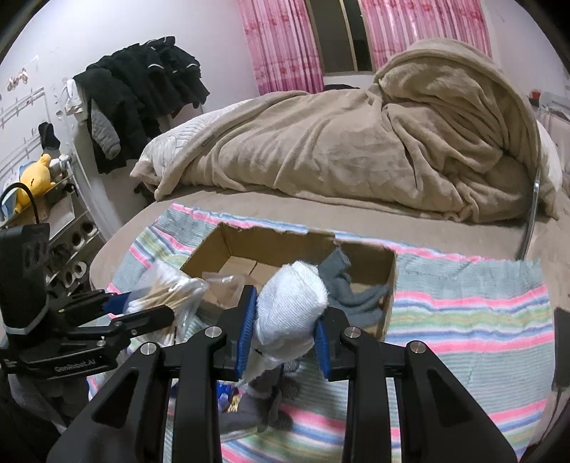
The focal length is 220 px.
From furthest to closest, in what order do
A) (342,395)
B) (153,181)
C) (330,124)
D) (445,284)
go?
(153,181) > (330,124) > (445,284) > (342,395)

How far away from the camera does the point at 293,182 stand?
1.704 feet

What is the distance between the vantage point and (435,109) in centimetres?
32.2

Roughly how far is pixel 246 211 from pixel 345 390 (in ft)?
1.449

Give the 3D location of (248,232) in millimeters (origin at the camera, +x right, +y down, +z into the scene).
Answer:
(-48, -2, 312)

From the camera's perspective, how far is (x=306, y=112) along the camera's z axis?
0.577m

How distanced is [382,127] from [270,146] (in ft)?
0.890

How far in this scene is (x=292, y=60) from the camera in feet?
6.958

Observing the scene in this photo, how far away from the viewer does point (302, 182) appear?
1.669 ft

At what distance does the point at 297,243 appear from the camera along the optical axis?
28.2 centimetres

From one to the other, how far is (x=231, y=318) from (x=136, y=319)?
0.339 feet

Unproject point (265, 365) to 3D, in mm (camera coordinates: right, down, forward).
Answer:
(-9, 75, 108)

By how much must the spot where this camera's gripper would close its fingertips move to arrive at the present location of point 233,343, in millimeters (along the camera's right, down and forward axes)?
(-19, 4, -57)

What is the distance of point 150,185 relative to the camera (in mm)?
737

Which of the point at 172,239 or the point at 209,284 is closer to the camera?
the point at 209,284

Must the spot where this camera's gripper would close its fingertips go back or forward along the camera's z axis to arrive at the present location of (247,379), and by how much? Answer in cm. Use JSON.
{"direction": "back", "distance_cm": 2.0}

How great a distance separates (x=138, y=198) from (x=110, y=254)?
1373 mm

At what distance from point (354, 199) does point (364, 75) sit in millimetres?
2541

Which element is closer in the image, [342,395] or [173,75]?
[342,395]

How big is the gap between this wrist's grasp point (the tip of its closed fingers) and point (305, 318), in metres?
0.042

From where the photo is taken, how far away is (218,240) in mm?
330

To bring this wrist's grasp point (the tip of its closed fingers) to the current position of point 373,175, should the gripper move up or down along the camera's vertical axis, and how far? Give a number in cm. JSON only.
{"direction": "up", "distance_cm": 15.7}

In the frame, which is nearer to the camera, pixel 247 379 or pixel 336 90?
pixel 247 379

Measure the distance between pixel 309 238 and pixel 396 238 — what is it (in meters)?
0.206

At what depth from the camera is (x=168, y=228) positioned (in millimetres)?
449

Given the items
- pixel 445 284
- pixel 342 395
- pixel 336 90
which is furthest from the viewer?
pixel 336 90

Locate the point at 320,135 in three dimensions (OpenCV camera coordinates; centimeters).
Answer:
(8.7, -22.6, 46.3)
